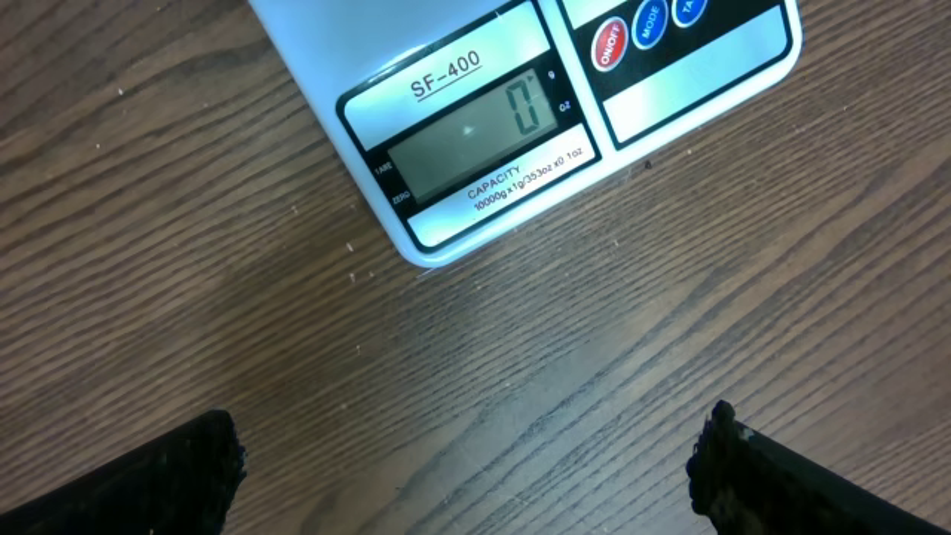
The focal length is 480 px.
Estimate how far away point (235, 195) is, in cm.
16.4
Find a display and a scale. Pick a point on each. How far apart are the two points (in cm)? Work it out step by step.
Display: pixel (464, 143), depth ≈ 15.1 cm
Scale: pixel (491, 101), depth ≈ 14.8 cm
Difference across the image ≈ 1.5 cm
Depth difference = 15.1 - 14.8 = 0.3 cm
Distance = √(difference across the image² + depth difference²) = √(1.5² + 0.3²) = 1.5 cm
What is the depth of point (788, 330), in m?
0.199
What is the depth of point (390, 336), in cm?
18.1
